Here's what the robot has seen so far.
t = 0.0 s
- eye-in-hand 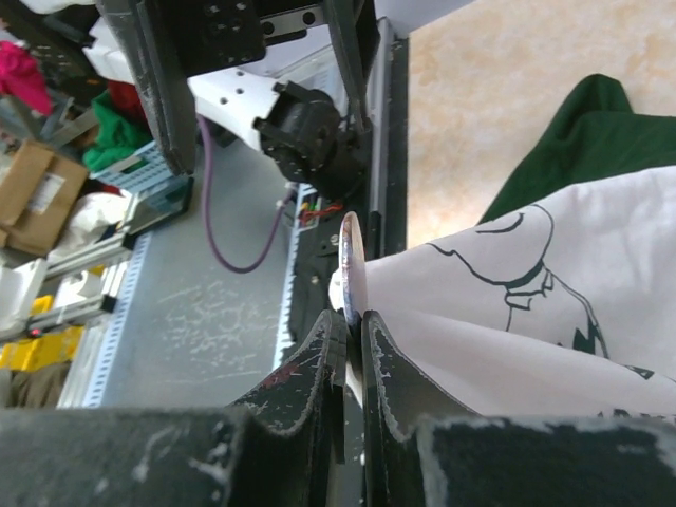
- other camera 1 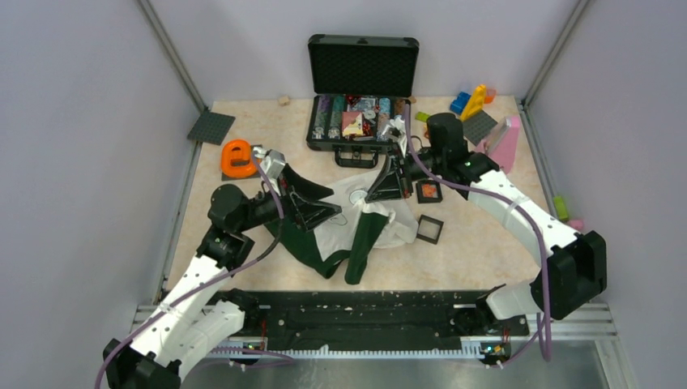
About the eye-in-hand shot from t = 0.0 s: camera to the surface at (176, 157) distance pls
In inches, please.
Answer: 6
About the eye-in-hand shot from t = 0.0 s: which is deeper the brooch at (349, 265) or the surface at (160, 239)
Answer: surface at (160, 239)
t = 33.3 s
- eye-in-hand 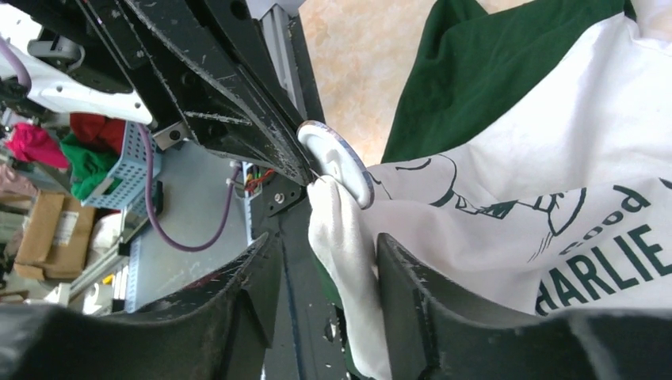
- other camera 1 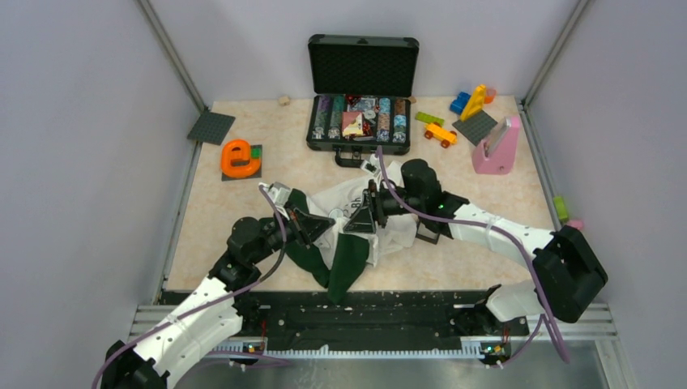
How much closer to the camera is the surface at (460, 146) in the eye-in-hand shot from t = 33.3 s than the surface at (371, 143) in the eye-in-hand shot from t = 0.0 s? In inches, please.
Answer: 11
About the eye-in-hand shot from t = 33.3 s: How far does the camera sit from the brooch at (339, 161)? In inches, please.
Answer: 5
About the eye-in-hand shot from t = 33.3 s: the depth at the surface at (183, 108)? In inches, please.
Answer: 7
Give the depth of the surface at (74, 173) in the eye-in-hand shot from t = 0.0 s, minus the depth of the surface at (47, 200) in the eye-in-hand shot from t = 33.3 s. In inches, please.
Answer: 8
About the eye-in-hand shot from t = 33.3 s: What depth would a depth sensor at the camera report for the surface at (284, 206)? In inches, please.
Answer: 17
